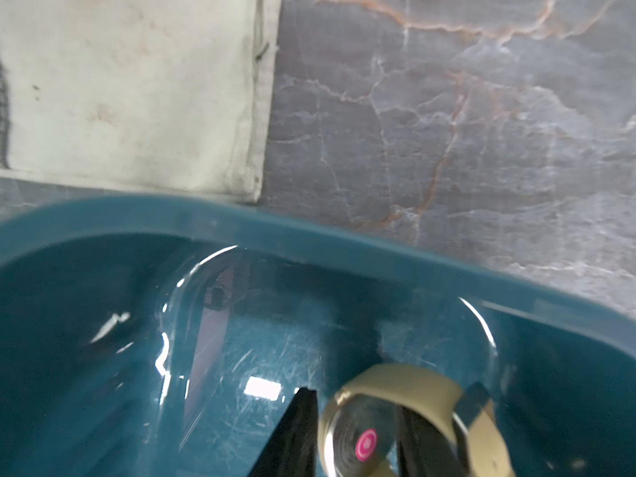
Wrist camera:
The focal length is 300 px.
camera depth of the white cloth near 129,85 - 106 millimeters.
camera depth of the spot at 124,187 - 112 millimeters.
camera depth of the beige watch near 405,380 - 91 millimeters.
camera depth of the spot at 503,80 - 100 millimeters.
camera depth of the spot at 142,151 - 109 millimeters.
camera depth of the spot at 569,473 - 84 millimeters.
